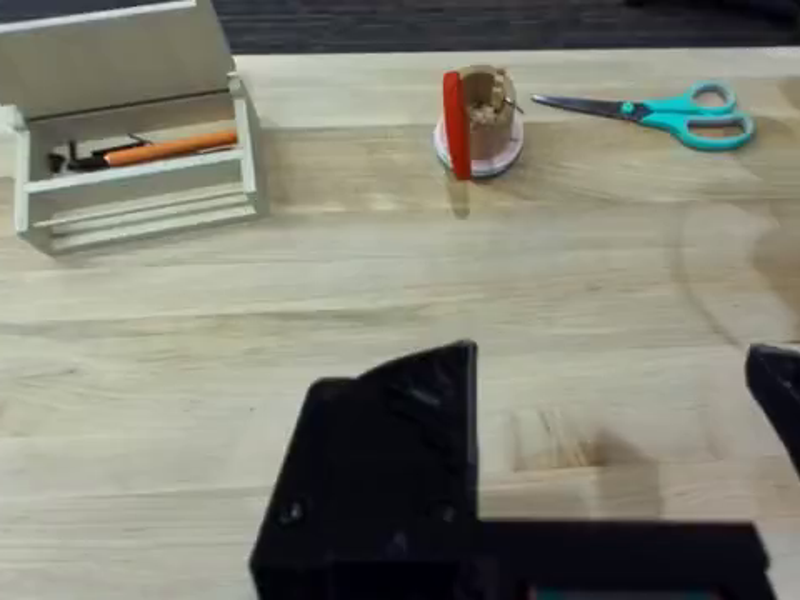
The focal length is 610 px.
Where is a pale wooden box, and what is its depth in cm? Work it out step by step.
Position in the image: (110, 74)
Endpoints: (16, 132), (247, 92)
Span in pixels = sqrt((247 - 16)^2 + (132 - 92)^2) = 234 px
Physical span ≈ 19.0 cm
Distance = focal length * physical span / span in pixels = 610 * 19.0 / 234 = 49.5 cm
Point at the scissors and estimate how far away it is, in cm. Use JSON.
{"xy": [674, 114], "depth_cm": 57.3}
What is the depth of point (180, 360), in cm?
47.9
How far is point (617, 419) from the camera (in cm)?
47.7
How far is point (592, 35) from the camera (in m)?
1.78
